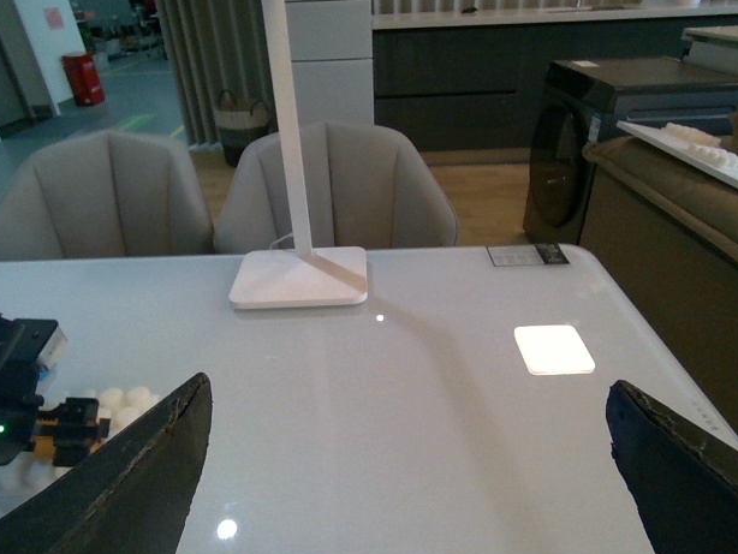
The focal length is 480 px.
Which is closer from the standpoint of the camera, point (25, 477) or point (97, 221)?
point (25, 477)

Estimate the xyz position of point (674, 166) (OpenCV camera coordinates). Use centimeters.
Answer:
(90.4, -32.7, 140.9)

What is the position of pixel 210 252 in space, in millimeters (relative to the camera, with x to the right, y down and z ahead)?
(-337, -51, 1021)

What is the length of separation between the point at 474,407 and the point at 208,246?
26.79 inches

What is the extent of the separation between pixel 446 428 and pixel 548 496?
127 mm

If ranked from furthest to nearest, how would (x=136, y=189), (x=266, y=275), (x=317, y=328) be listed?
(x=136, y=189), (x=266, y=275), (x=317, y=328)

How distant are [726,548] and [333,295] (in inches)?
27.17

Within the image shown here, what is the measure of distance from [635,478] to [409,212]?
3.192 feet

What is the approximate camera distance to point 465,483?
48.6 cm

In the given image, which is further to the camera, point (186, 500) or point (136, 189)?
point (136, 189)

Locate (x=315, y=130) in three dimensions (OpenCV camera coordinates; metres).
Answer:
(-0.117, -0.321, 1.055)

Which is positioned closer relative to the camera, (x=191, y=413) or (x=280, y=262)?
(x=191, y=413)

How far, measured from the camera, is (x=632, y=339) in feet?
2.211

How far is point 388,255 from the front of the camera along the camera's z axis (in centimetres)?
89.6

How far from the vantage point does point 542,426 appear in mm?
547

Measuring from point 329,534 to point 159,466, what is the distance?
0.423m

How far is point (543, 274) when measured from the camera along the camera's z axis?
827mm

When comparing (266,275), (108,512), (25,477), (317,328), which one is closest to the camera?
(108,512)

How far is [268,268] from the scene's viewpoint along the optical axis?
82.7 centimetres

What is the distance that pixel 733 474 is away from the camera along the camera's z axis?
0.071 meters

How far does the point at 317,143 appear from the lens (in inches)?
41.64

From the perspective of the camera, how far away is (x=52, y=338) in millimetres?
387
